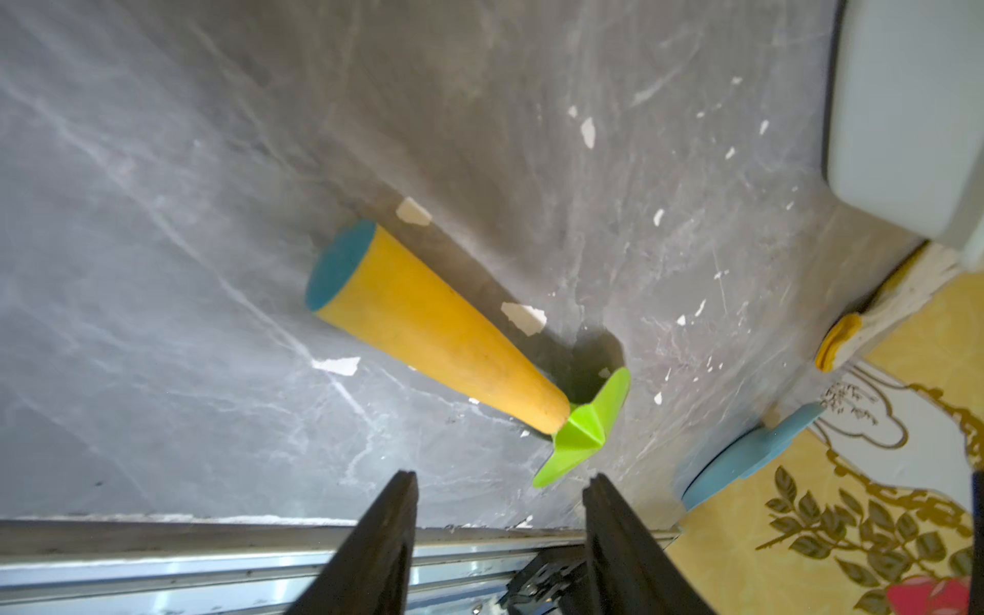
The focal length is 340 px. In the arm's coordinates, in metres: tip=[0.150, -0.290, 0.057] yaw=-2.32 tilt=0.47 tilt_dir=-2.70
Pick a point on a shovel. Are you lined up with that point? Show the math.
Shovel: pixel (443, 329)
Where the gripper would land: (435, 360)
Error right in the picture ~ -0.002 m
Error up in the picture ~ 0.036 m
Picture right, in the arm's axes = (cos(yaw), sin(yaw)) = (cos(-2.32), sin(-2.32)) = (-0.681, -0.732)
Picture up, in the arm's axes = (-sin(yaw), cos(yaw)) = (0.732, -0.681)
Move = error right * picture right + error up * picture up = -0.002 * (-0.681, -0.732) + 0.036 * (0.732, -0.681) = (0.028, -0.023) m
Goal = tip + move = (0.150, -0.290) + (0.028, -0.023) = (0.178, -0.313) m
Length of the move = sqrt(0.028**2 + (-0.023)**2) = 0.036 m
Lined up (within 0.02 m)? 0.036 >= 0.02, so no
